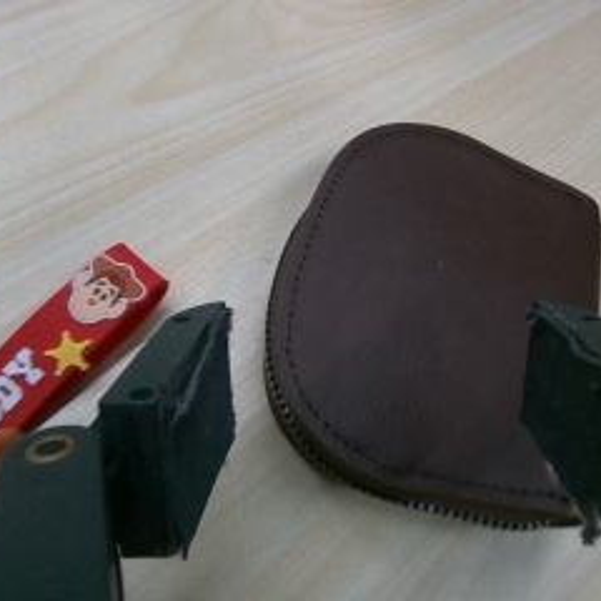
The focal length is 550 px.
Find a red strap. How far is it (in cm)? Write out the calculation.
Position in the image: (78, 326)
Endpoints: (17, 330), (73, 387)
Size in pixels = √((73 - 17)² + (387 - 330)²) = 80 px
Physical size ≈ 1.8 cm
Depth = focal length × physical size / size in pixels = 550 × 1.8 / 80 = 12.4 cm
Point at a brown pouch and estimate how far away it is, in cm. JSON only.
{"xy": [444, 236], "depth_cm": 14.5}
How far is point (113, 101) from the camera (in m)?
0.17
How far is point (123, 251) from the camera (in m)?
0.14
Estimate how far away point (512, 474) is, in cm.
11.7
